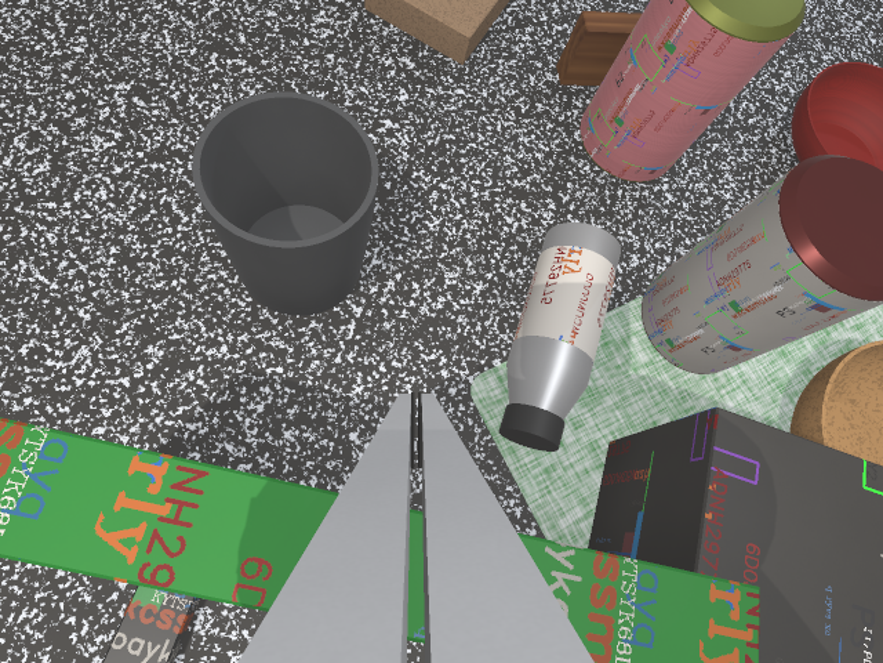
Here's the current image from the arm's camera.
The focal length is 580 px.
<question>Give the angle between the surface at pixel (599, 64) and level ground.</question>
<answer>90°</answer>
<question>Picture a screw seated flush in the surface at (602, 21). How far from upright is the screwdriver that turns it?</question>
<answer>0°</answer>
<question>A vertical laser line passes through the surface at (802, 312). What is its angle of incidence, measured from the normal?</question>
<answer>90°</answer>
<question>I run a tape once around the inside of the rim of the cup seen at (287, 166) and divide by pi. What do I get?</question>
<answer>68 mm</answer>
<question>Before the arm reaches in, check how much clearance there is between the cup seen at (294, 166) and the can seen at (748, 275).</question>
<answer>159 mm</answer>
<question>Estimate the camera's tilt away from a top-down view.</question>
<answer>21°</answer>
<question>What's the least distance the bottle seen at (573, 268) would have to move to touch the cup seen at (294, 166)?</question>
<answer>87 mm</answer>
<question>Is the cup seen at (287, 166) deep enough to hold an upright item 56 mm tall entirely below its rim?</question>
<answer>Yes</answer>
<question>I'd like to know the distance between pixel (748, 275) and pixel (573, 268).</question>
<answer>80 mm</answer>
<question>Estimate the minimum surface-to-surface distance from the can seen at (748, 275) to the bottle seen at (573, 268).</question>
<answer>26 mm</answer>
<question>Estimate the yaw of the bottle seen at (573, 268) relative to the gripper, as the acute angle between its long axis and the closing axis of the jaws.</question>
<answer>71°</answer>
